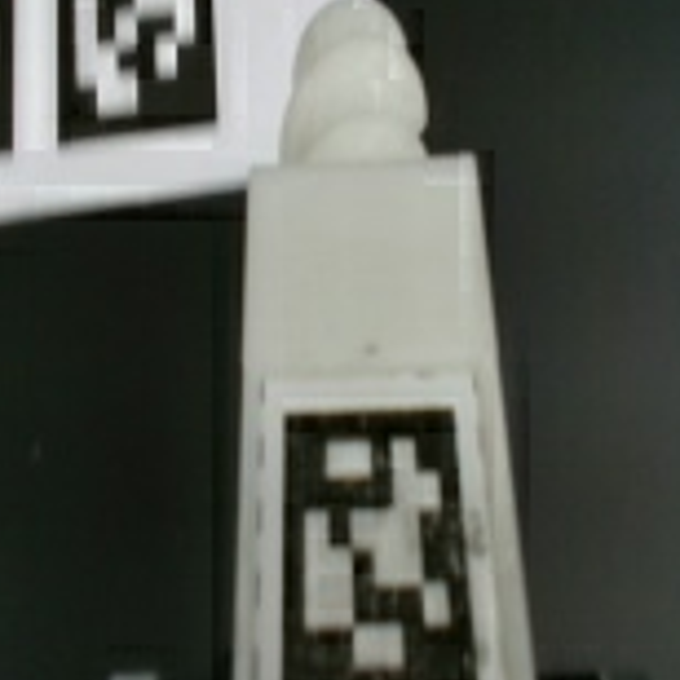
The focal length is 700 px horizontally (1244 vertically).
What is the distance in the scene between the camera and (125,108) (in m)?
0.213

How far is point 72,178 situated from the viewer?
209 millimetres

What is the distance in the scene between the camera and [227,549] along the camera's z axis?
7.63 inches

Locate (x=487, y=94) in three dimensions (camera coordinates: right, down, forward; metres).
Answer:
(0.046, -0.043, 0.219)

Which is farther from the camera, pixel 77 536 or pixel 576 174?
pixel 576 174

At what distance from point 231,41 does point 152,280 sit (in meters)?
0.049

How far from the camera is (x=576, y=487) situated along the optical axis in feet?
0.659

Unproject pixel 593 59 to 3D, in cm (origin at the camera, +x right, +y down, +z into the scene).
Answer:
(8.0, -5.0, 22.2)

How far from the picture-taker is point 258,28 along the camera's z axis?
0.218m

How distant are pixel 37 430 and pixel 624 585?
16.8 cm

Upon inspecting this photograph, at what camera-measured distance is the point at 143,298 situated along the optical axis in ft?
0.669

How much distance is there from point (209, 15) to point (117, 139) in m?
0.036

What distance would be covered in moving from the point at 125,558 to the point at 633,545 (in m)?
0.143

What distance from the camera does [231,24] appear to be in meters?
0.218

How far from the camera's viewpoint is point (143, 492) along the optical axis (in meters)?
0.195

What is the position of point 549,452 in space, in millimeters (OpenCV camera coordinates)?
(60, 18, 202)

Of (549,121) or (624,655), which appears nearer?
(624,655)

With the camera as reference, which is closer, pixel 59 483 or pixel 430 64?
pixel 59 483

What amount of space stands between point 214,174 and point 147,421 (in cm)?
4.6

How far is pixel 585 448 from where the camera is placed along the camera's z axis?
203mm
